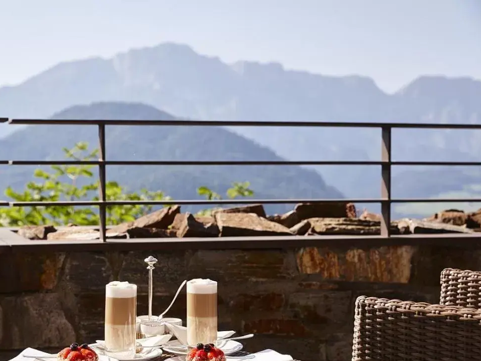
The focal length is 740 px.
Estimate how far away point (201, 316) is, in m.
1.930
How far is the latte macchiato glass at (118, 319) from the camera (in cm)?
191.6
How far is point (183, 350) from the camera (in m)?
2.006
